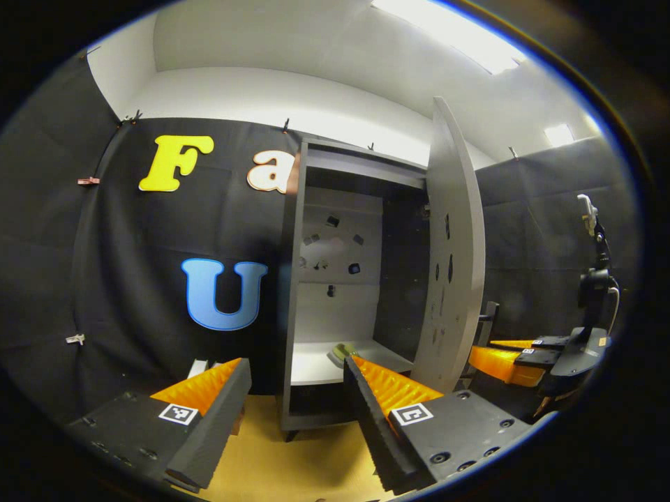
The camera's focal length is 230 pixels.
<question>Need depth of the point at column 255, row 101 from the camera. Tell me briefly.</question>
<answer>Roughly 906 millimetres from the viewpoint.</answer>
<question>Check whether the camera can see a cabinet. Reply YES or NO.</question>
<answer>YES.</answer>
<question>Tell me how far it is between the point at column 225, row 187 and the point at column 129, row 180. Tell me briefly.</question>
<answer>Close to 437 millimetres.</answer>
